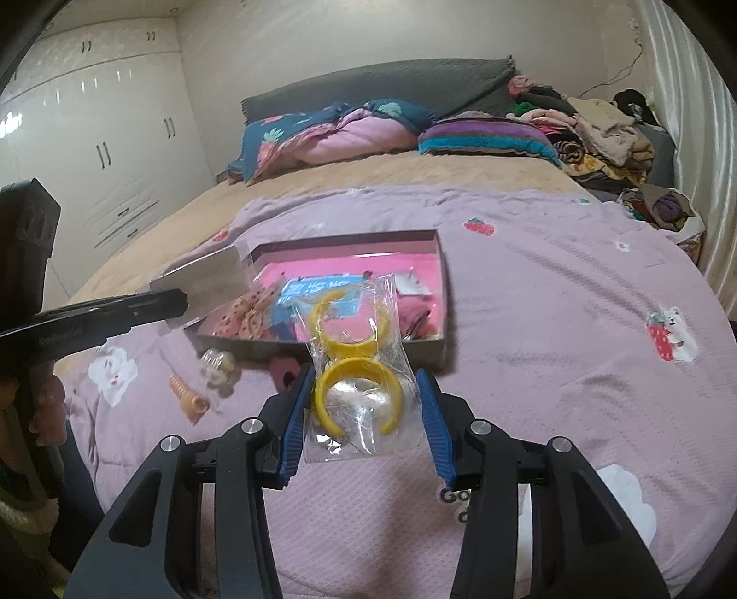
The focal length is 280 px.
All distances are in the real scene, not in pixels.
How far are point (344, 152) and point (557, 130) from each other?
1.17m

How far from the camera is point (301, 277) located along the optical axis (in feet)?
1.38

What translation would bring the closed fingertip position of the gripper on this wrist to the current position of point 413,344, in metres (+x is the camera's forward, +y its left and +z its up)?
(0.104, -0.039, 0.002)

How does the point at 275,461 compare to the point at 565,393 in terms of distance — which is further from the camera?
the point at 565,393

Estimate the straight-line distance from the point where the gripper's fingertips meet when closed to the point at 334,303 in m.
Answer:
0.04

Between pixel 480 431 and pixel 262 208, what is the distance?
783mm

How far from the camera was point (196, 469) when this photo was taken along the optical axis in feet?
0.20

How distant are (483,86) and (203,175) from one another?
8.862ft

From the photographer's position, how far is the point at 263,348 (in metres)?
0.27

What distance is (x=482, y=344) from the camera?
25.9 cm

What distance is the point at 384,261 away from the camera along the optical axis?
418mm

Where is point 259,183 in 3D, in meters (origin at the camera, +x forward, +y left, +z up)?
(1.266, 0.537, 0.600)

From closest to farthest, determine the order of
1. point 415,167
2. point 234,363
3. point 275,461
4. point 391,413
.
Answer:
point 275,461 < point 391,413 < point 234,363 < point 415,167

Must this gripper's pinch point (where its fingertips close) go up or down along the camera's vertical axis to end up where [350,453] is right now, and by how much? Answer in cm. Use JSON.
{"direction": "down", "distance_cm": 2.3}

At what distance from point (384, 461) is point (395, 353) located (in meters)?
0.12

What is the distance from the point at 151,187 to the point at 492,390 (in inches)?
109.72

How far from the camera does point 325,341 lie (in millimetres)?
123

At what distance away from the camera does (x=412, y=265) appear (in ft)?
1.31

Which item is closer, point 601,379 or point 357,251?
point 601,379

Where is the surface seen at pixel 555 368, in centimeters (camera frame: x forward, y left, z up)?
(21.2, -17.3, -6.0)

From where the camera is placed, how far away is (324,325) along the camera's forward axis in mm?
130

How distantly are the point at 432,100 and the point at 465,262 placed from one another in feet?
6.02

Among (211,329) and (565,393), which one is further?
(211,329)

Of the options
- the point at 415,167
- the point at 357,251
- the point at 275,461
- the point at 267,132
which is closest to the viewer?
the point at 275,461

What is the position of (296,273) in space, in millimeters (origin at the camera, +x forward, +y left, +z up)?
(436, 110, 47)

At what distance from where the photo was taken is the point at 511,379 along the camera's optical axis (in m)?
0.22

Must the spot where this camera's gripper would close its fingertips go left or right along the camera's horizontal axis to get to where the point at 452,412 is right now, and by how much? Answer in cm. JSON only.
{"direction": "right", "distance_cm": 2.8}
